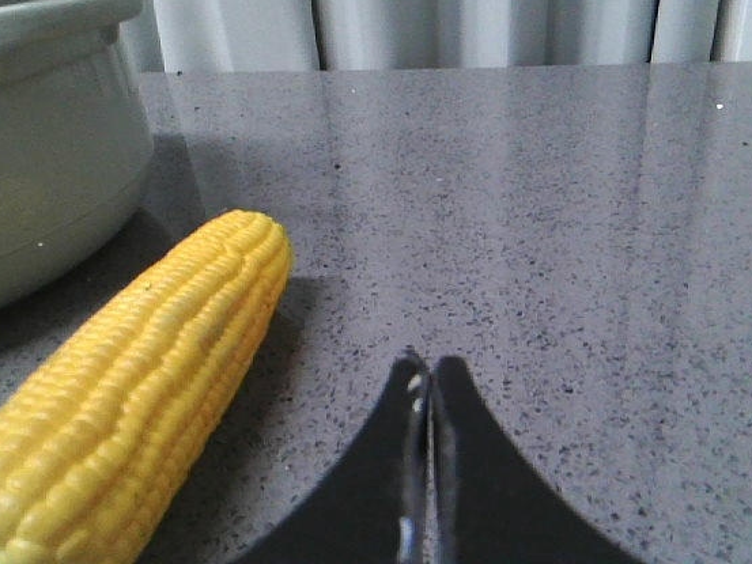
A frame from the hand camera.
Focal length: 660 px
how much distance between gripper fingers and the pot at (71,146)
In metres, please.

0.213 m.

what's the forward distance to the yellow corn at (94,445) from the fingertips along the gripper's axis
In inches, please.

1.1 in.

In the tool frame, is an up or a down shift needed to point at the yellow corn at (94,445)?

Down.

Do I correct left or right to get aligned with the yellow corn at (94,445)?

Left.

